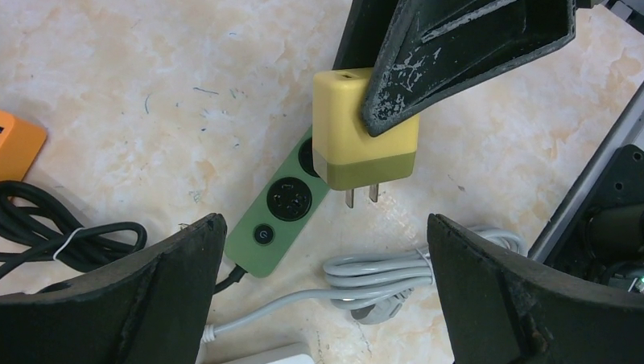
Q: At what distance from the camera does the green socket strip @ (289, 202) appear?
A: Approximately 11.2 in.
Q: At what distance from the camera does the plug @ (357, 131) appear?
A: Approximately 5.2 in.
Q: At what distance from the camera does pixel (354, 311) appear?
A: Approximately 11.1 in.
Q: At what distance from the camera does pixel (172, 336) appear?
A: Approximately 4.0 in.
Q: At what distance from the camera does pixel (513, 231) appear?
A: Approximately 11.7 in.
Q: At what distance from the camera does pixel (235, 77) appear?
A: Approximately 13.2 in.
